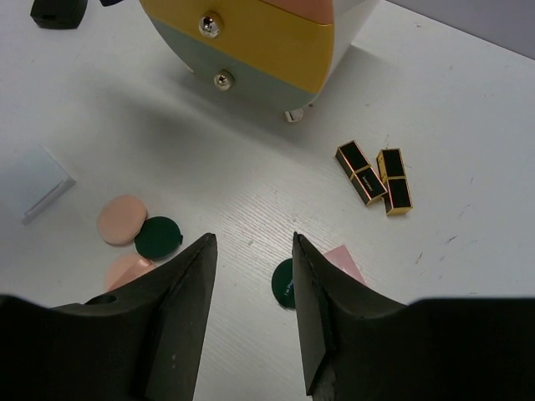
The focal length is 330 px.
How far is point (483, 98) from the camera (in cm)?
42.1
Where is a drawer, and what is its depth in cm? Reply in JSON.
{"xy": [281, 43], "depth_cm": 28.1}
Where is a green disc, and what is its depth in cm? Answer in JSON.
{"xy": [159, 238], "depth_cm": 36.9}
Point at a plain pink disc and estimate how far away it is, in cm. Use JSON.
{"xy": [121, 219], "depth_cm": 37.6}
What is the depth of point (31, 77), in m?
0.462
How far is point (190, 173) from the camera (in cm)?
40.3
